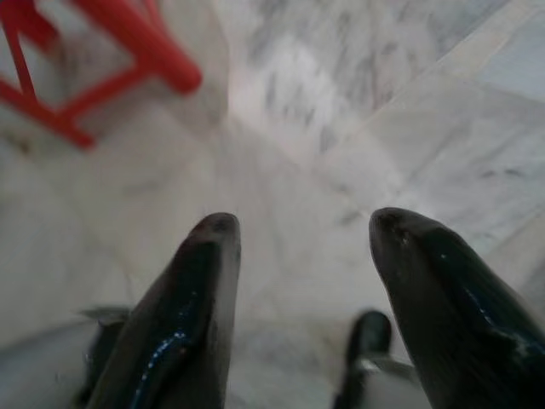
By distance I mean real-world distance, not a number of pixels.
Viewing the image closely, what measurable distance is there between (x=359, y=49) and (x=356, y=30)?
44mm

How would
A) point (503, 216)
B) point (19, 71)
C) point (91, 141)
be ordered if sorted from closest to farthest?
point (503, 216) < point (19, 71) < point (91, 141)

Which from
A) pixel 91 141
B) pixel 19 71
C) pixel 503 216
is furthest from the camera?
pixel 91 141

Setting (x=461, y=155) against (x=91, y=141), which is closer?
(x=461, y=155)

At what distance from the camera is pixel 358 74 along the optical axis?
684mm

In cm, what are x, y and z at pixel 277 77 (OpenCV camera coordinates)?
(1.0, -26.4, 72.3)

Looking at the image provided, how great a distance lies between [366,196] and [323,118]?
0.589 ft

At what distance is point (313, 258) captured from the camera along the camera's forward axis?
652mm

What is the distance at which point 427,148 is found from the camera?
634 mm

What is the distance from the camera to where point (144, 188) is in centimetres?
80.4

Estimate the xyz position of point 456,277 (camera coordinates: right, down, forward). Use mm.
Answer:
(34, 14, 62)

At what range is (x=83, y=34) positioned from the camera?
86.4cm

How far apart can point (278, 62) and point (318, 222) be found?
35.2 cm

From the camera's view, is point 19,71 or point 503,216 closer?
point 503,216

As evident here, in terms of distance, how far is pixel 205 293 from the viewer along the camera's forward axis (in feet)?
0.20

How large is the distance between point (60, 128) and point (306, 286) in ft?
2.08

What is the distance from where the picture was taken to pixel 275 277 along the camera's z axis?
664 mm

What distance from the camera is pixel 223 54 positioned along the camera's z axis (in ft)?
2.52

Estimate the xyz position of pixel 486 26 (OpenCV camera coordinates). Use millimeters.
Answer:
(402, -331, 640)

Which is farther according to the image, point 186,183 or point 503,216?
point 186,183

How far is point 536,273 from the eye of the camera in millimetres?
569

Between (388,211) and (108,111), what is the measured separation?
0.90 metres

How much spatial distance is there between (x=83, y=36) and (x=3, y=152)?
0.36m
